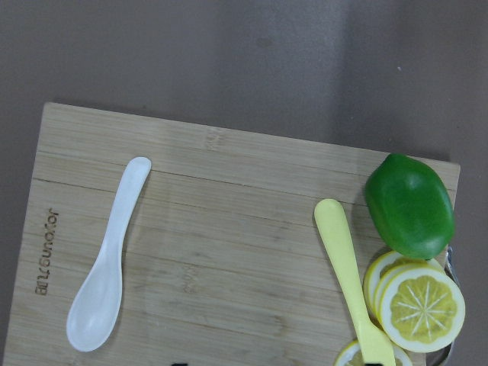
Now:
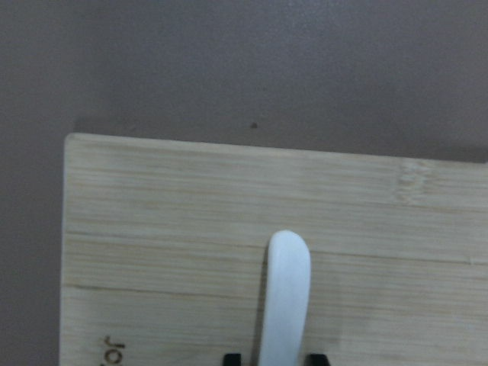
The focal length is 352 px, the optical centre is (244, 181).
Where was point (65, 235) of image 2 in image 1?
[37, 152]
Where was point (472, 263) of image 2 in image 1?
[244, 185]
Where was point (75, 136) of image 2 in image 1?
[49, 103]
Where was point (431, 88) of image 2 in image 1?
[237, 93]
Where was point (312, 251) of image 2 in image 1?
[159, 170]
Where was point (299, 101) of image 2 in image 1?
[167, 96]
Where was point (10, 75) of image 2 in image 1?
[25, 74]
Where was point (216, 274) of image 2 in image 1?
[108, 179]
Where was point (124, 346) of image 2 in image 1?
[58, 214]
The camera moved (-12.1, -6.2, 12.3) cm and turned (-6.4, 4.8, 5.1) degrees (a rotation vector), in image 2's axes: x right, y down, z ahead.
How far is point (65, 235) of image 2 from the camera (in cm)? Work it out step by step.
In image 1: (37, 152)
Lens distortion: small
With the camera's turn undone = (37, 152) rotated by (6.4, -4.8, -5.1) degrees = (-12, 130)
Disparity in y = 130 − 235 = -105 px
Pixels from centre = 130 − 181 = -51 px
Depth = (focal length × move down − pixels from centre × move ahead) / disparity = (352 × (-6.2) − (-51) × 12.3) / (-105) = (-2182.4 − (-627.3)) / (-105) = -1555.1 / (-105) = 14.8 cm
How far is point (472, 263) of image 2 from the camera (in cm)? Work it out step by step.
In image 1: (244, 185)
Lens distortion: small
With the camera's turn undone = (244, 185) rotated by (6.4, -4.8, -5.1) degrees = (213, 147)
Disparity in x = 213 − 472 = -259 px
Pixels from centre = 213 − 244 = -31 px
Depth = (focal length × move right − pixels from centre × move ahead) / disparity = (352 × (-12.1) − (-31) × 12.3) / (-259) = (-4259.2 − (-381.3)) / (-259) = -3877.9 / (-259) = 15.0 cm
